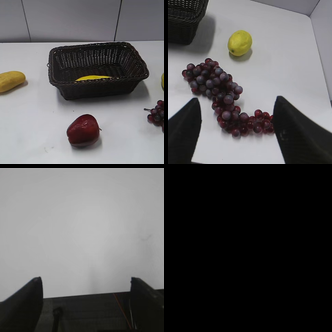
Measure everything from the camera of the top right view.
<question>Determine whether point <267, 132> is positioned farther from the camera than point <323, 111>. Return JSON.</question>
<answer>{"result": false}</answer>
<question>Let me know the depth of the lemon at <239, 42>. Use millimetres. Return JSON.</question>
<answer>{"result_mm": 403}</answer>
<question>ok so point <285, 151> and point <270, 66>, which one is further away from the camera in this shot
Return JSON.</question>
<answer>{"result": "point <270, 66>"}</answer>
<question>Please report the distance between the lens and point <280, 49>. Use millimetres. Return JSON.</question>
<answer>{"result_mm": 487}</answer>
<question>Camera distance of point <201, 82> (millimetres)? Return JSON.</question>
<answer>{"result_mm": 333}</answer>
